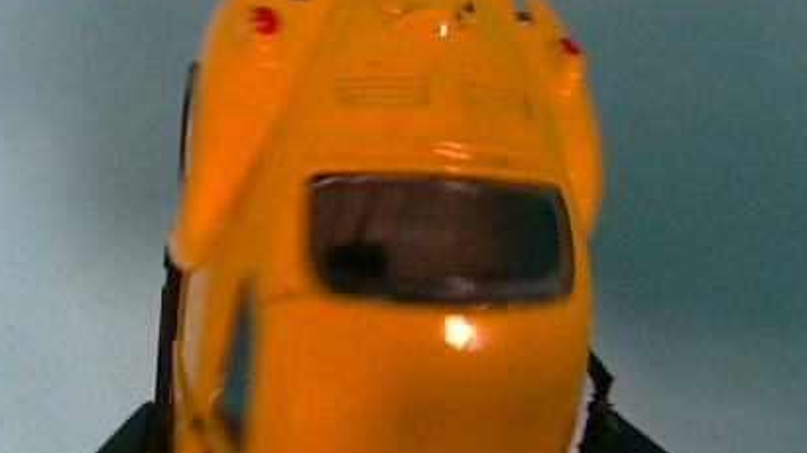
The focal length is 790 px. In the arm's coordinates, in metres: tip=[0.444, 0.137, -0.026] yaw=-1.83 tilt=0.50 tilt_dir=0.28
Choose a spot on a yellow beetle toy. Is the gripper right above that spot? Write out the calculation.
Yellow beetle toy: at (398, 292)
Going straight down, the gripper lands at: (355, 407)
Offset right in the picture ~ 0.008 m
Offset up in the picture ~ 0.021 m
Picture right, in the arm's axes = (cos(yaw), sin(yaw)) = (cos(-1.83), sin(-1.83)) = (-0.256, -0.967)
Picture up, in the arm's axes = (-sin(yaw), cos(yaw)) = (0.967, -0.256)
Move = offset right * picture right + offset up * picture up = 0.008 * (-0.256, -0.967) + 0.021 * (0.967, -0.256) = (0.018, -0.013) m
New position = tip + move = (0.444, 0.137) + (0.018, -0.013) = (0.462, 0.124) m
Distance to move = sqrt(0.018**2 + (-0.013)**2) = 0.022 m
Lined up (within 0.02 m)? 0.022 >= 0.02, so no
